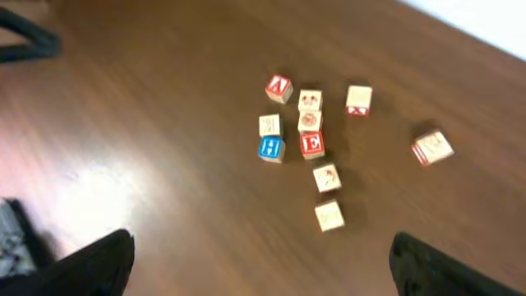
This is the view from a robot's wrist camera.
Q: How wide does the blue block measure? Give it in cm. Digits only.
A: 3.3
